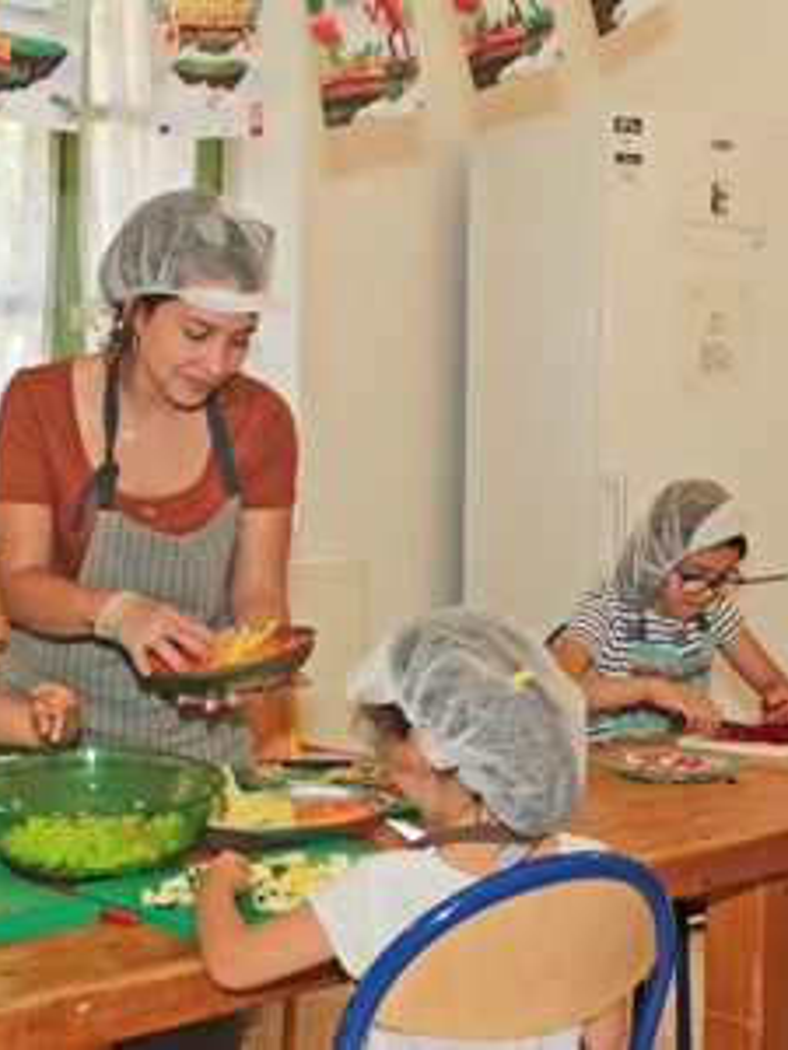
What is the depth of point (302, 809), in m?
2.463
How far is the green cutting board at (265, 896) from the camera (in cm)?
219.9
